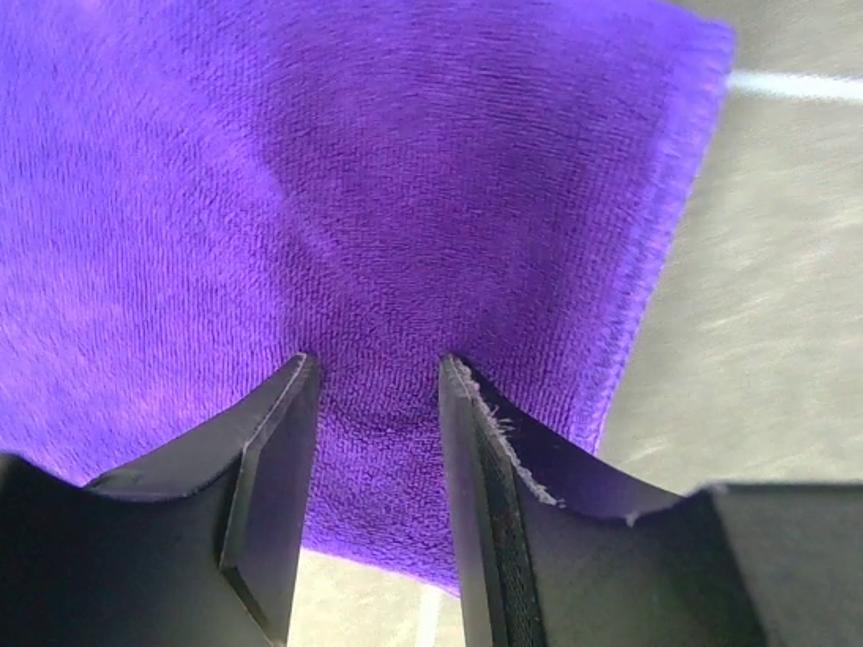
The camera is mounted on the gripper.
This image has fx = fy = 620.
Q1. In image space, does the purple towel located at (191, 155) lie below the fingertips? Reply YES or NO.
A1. NO

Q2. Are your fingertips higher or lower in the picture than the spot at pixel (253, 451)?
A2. Higher

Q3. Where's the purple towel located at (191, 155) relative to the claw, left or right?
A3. Left

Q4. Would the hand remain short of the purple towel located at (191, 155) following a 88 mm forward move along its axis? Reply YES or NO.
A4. NO

